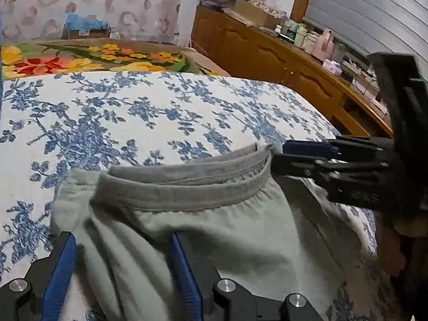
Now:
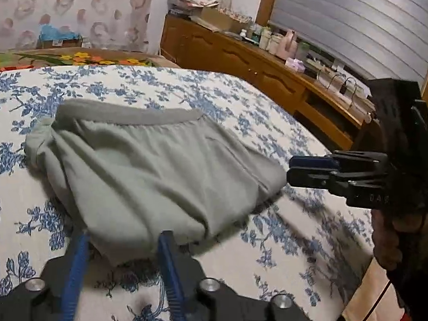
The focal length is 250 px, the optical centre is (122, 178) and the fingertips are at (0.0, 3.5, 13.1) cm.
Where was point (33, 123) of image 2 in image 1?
[61, 167]
